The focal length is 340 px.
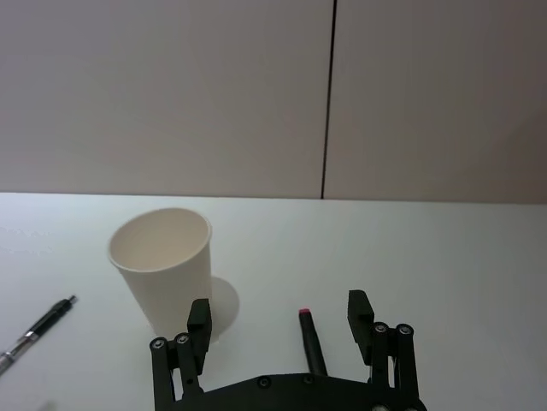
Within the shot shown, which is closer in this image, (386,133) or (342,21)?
(342,21)

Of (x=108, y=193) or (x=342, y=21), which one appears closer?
(x=342, y=21)

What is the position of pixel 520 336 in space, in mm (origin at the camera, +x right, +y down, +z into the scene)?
(255, 133, 341)

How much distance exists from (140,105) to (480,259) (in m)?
0.499

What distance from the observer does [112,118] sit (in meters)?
0.487

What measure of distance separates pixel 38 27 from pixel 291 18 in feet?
1.045

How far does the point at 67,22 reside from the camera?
1.359 ft

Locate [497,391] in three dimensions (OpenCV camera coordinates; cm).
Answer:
(20.4, 16.7, 30.1)

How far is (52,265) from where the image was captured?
435 mm

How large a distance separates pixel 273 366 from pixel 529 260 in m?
0.348

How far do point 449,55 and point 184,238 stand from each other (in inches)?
14.91

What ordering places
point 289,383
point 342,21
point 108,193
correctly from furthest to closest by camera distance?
point 108,193
point 342,21
point 289,383

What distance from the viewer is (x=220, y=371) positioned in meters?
0.319

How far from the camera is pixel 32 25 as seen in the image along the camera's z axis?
41.9cm

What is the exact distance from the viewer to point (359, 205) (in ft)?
1.696

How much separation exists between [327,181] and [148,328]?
0.323 metres

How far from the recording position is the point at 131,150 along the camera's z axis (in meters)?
0.516

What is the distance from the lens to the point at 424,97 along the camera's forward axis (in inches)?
17.19

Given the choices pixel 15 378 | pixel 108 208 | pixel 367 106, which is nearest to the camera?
pixel 15 378

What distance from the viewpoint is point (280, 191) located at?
0.541m

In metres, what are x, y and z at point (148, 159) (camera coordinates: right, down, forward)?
(-0.193, -0.072, 0.524)

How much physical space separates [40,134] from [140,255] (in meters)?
0.332

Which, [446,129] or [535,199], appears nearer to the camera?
[446,129]
